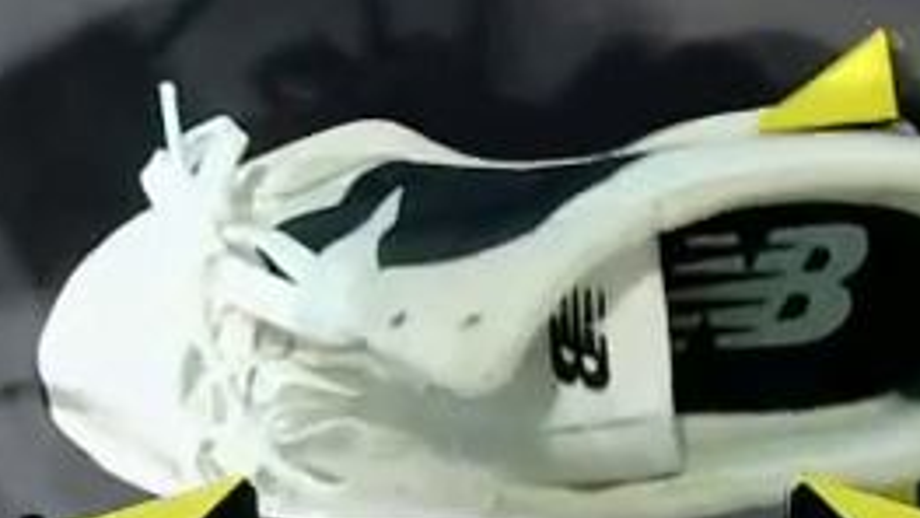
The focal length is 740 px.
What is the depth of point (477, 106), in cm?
22.3
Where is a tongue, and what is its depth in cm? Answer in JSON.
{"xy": [610, 421], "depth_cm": 13.3}
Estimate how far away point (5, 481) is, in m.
0.278
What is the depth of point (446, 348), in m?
0.122
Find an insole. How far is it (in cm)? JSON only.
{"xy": [802, 306], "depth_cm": 16.9}
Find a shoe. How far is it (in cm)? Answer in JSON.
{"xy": [376, 323], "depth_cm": 13.4}
